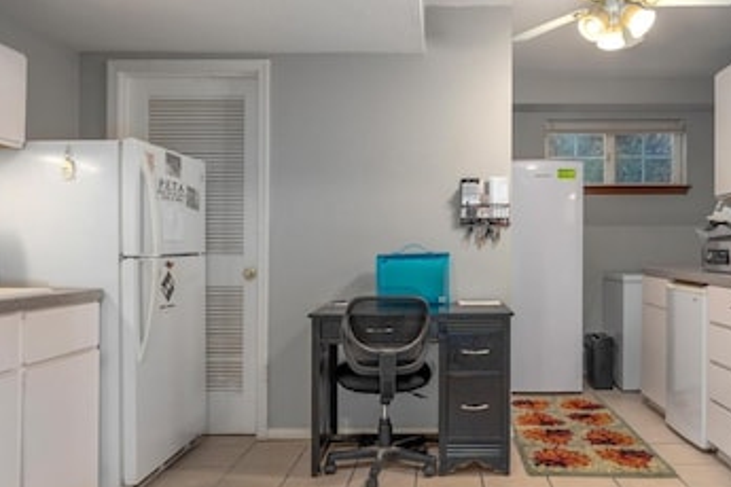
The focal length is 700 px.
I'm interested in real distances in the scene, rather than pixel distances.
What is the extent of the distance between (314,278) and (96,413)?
4.80 ft

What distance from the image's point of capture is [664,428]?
3.97 m

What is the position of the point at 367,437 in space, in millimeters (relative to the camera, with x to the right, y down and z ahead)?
(16, 1094, 3856)

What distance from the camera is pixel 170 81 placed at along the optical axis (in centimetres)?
427

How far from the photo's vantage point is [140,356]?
10.2ft

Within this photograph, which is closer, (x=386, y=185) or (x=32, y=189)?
(x=32, y=189)

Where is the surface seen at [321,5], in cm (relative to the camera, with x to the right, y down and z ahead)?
(-19, -107, 335)

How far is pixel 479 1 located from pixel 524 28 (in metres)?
0.71

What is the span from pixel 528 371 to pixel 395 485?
7.31 feet

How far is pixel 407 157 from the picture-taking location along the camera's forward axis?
4.02m

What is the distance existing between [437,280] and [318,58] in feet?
4.76

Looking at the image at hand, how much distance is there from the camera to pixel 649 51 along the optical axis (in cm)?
504

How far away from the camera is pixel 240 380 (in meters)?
4.08

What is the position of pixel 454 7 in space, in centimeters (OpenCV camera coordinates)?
(52, -132, 407)

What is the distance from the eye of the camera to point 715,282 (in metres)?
3.32

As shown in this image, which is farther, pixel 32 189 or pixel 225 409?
pixel 225 409

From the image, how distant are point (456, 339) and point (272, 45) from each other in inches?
75.1

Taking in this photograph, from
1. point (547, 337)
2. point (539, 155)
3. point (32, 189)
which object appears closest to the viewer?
point (32, 189)

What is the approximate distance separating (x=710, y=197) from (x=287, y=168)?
150 inches

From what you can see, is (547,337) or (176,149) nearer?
(176,149)

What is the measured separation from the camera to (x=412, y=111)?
4.04 meters

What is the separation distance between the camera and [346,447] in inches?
148

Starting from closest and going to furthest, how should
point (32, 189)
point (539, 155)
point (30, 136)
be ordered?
point (32, 189), point (30, 136), point (539, 155)
